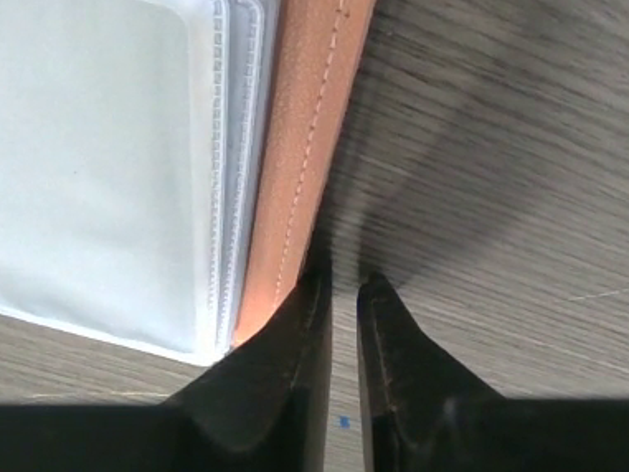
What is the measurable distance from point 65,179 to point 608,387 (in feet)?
0.43

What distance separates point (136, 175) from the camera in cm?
11.2

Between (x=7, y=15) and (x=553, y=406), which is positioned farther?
(x=7, y=15)

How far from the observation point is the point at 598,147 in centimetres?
10.9

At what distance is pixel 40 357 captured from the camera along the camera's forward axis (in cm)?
19.6

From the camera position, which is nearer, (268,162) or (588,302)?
(268,162)

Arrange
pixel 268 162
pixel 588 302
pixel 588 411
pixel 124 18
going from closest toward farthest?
pixel 588 411, pixel 124 18, pixel 268 162, pixel 588 302

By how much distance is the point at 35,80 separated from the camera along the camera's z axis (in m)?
0.10

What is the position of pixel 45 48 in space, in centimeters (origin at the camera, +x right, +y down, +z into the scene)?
(-3.6, -2.5, 9.6)

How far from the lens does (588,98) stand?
10.2 centimetres

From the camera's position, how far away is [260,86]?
97 mm

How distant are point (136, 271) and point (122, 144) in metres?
0.03

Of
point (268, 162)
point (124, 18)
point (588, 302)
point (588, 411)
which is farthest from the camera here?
point (588, 302)

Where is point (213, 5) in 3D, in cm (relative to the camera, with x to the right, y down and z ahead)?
(-1.2, -2.8, 8.6)

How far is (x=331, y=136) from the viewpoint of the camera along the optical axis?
0.349ft

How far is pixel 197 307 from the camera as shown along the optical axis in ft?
0.47

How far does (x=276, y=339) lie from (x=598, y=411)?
0.07m

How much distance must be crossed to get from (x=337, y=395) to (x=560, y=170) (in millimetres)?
99

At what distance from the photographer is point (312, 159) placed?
0.11 m

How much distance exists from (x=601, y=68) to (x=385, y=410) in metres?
0.06

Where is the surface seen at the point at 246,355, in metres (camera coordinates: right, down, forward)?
(-0.009, 0.016, 0.099)

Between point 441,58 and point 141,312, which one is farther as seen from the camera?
point 141,312
